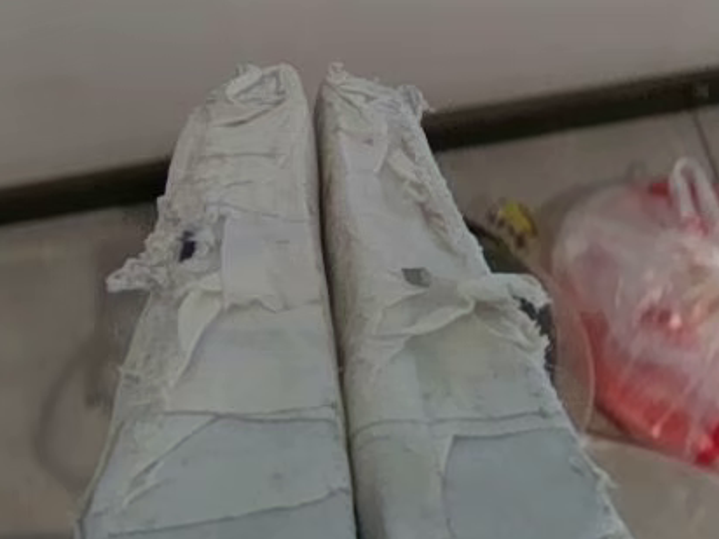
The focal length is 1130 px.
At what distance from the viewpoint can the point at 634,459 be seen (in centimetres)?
77.8

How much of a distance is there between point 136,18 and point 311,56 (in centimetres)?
12.7

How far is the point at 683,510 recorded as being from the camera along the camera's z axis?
2.516 ft

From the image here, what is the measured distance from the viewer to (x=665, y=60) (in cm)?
82.9

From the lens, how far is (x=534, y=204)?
2.782 feet

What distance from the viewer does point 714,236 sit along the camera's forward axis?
73.1cm

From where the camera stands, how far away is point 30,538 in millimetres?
735

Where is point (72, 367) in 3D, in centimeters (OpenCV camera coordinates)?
(-20.2, 6.9, 78.0)

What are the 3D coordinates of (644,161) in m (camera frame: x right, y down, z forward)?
(0.207, -0.081, 0.867)

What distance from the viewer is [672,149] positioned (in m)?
0.872

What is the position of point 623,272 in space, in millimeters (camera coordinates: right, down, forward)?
(161, 1, 732)

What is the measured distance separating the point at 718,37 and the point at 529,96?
0.133 meters

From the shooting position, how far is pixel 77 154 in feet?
2.522

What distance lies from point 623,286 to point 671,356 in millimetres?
50

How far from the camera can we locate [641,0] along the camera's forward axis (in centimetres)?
74.1

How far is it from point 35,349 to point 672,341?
0.420 metres
